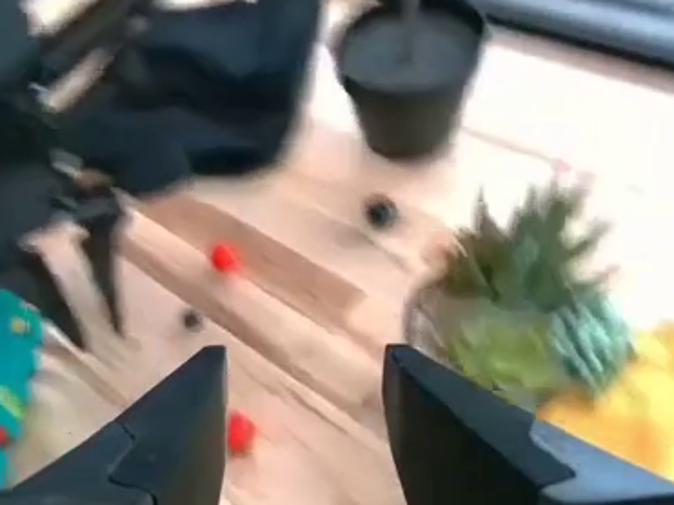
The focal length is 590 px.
the surface at (393, 157) depth value - 21 inches.
the surface at (298, 20) depth value - 24 inches.
the surface at (191, 59) depth value - 22 inches.
